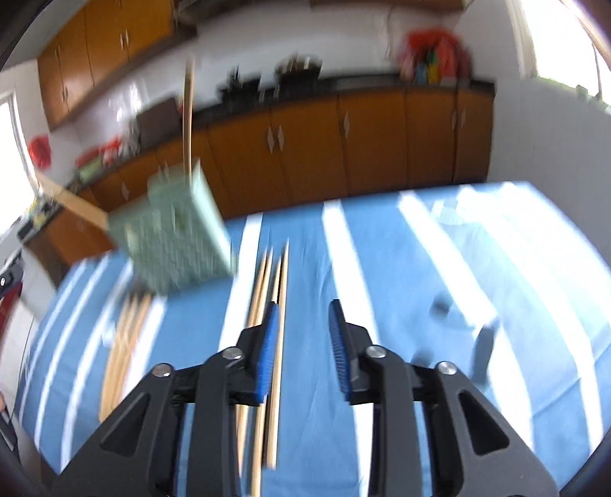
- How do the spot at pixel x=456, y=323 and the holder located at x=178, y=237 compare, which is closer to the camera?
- the spot at pixel x=456, y=323
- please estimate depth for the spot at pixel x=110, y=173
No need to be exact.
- 1221 millimetres
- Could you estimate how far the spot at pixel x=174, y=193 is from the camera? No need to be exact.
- 207 millimetres
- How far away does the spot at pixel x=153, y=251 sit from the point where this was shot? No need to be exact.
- 241 millimetres
